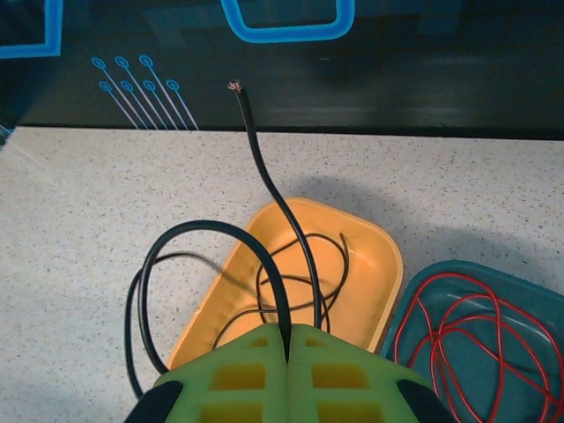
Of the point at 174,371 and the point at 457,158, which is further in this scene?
the point at 457,158

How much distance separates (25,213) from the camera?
0.526 m

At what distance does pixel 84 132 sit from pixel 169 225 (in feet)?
0.882

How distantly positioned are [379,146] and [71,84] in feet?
1.476

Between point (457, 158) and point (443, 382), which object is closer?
point (443, 382)

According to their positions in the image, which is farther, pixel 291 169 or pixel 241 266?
pixel 291 169

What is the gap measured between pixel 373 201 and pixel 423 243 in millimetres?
77

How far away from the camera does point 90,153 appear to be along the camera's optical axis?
55.7cm

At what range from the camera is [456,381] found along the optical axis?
31.9 cm

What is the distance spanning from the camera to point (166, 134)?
0.543m

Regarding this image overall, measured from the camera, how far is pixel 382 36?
0.347 m

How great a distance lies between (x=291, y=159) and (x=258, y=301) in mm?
197

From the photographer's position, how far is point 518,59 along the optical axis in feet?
1.119

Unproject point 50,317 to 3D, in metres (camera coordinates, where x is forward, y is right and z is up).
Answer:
(0.438, -0.298, -0.132)

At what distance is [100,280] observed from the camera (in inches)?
17.63

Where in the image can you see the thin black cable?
(204, 226)

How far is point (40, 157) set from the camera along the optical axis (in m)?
0.577

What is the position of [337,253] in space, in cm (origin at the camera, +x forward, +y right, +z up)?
(39.8, 6.3, -4.4)
